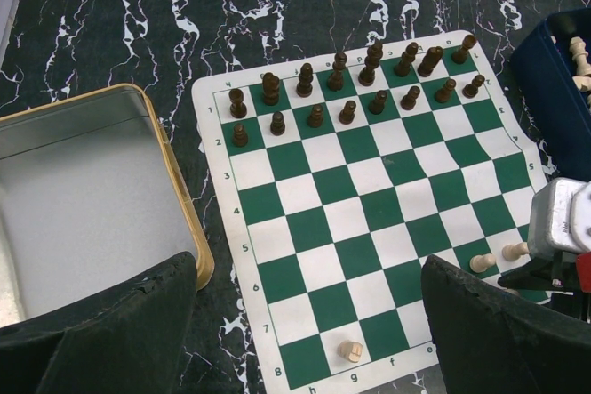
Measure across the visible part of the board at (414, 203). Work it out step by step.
Real size ≈ 33.1 cm
Opposite edges: (231, 251), (541, 171)
Size in pixels = √((541 − 231)² + (251 − 171)²) = 320 px
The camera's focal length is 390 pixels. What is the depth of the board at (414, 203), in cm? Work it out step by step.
Depth = focal length × real size ÷ size in pixels = 390 × 33.1 ÷ 320 = 40.3 cm
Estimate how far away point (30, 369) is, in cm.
6.2
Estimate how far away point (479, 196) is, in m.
0.391
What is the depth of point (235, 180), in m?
0.371
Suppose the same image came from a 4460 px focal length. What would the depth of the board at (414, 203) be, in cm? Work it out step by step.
Depth = focal length × real size ÷ size in pixels = 4460 × 33.1 ÷ 320 = 461.3 cm
